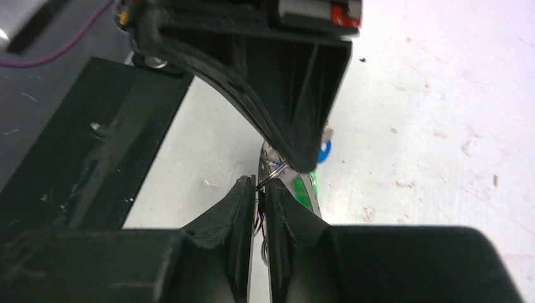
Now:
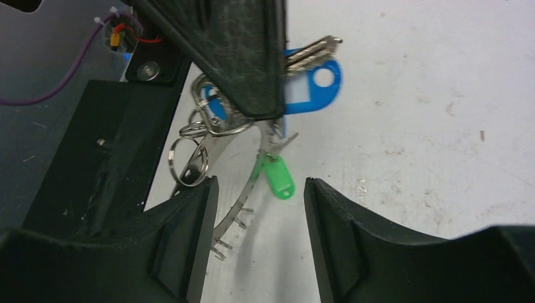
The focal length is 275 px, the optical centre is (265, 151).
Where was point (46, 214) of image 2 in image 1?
[21, 196]
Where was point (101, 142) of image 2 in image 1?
[95, 126]
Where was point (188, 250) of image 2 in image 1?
on the gripper
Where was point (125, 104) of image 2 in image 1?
[127, 89]
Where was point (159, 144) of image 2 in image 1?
[158, 138]
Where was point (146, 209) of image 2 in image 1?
[134, 207]
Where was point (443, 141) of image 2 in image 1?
[456, 181]
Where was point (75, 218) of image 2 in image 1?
[54, 206]
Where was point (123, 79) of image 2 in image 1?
[129, 62]
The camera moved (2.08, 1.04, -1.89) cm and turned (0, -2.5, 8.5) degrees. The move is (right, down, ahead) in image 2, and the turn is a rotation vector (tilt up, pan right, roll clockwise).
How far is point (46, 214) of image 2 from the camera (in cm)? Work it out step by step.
Same point in image 1: (21, 196)
Lens distortion: small
Without the rotation = (21, 196) rotated by (0, 2.5, -8.5) degrees = (50, 228)
Parallax in y = 228 - 214 = 14 px
Pixels from centre = 228 - 151 = 77 px
Depth = (focal length · move down - pixels from centre · move ahead) / parallax = (275 · 1.04 - 77 · (-1.89)) / 14 = (286 - (-145.53)) / 14 = 431.53 / 14 = 30.8 cm
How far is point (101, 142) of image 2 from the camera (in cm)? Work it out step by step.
Same point in image 1: (95, 126)
Lens distortion: small
Without the rotation = (95, 126) rotated by (0, 2.5, -8.5) degrees = (109, 151)
Parallax in y = 151 - 142 = 9 px, too small to triangulate
Depth by eye ≈ 32.9 cm
